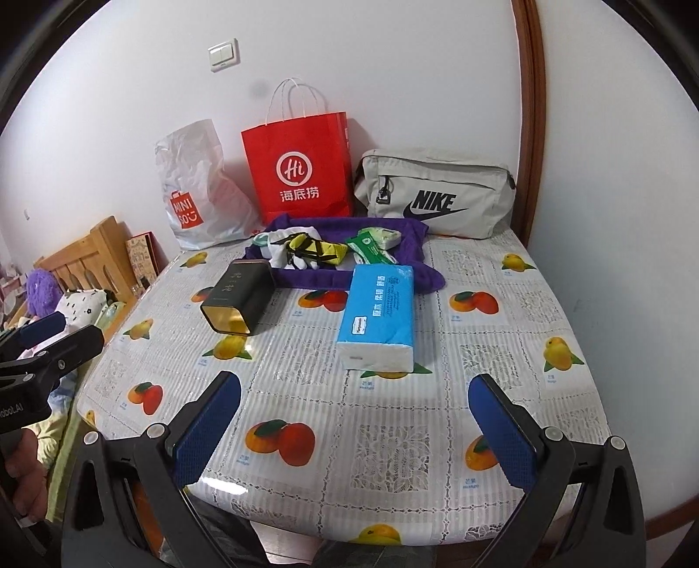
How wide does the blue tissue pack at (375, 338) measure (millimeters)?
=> 84 mm.
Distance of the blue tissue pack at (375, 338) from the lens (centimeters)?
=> 29.7 cm.
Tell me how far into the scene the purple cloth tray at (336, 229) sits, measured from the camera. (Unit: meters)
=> 0.602 m.
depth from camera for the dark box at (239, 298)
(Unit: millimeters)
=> 364 mm.
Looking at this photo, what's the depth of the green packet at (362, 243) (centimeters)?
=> 51.4 cm.
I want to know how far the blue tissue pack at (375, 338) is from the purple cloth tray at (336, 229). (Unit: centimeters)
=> 37.1 cm.
